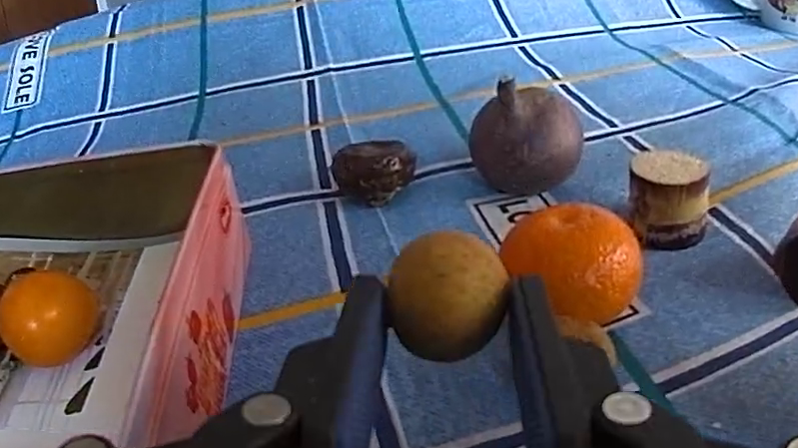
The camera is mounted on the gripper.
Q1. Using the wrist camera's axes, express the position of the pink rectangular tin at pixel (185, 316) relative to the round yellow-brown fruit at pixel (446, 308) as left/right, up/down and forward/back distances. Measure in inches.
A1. left: 2.9 / down: 0.7 / forward: 1.7

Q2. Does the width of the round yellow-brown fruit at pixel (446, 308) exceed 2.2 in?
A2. No.

